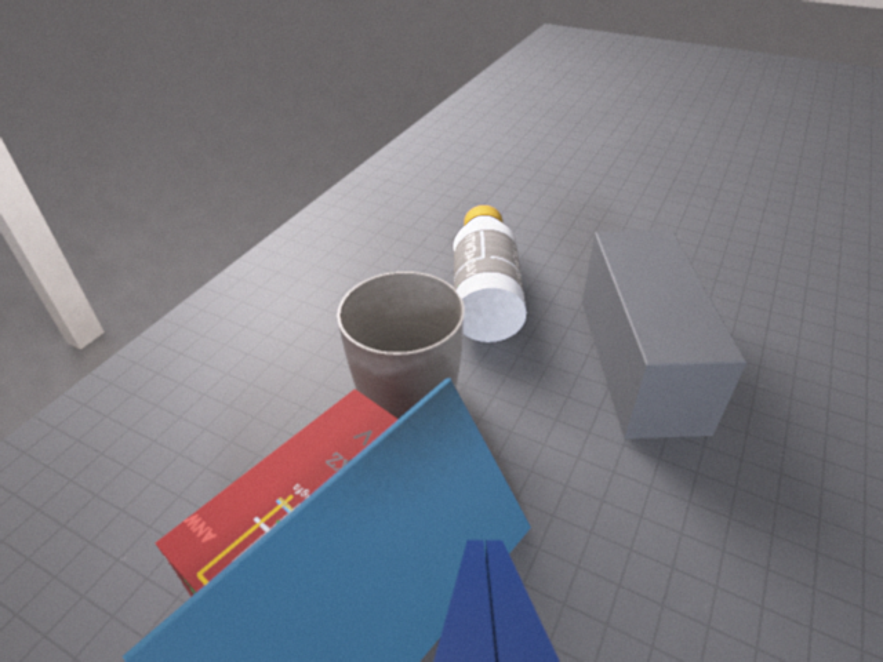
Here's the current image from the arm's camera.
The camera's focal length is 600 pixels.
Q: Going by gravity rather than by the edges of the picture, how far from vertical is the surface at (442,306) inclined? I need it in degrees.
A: Approx. 3 degrees.
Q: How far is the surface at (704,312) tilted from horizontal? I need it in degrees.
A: Approx. 0 degrees.
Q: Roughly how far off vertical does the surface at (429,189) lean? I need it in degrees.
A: Approx. 90 degrees.
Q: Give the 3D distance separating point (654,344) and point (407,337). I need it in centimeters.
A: Approx. 14 centimetres.
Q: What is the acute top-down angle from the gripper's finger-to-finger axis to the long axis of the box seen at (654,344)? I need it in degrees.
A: Approx. 87 degrees.
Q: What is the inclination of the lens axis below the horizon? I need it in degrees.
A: Approx. 43 degrees.
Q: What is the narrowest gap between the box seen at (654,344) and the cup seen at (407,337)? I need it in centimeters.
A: Approx. 9 centimetres.
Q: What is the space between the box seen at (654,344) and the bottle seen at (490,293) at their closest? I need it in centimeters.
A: Approx. 4 centimetres.
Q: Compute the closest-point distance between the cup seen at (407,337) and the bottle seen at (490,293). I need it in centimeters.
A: Approx. 3 centimetres.
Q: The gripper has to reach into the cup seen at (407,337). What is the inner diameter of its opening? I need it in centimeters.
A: Approx. 6 centimetres.
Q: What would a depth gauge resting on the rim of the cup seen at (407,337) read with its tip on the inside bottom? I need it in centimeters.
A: Approx. 7 centimetres.
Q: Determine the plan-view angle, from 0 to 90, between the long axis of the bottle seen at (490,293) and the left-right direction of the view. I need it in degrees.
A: Approx. 89 degrees.
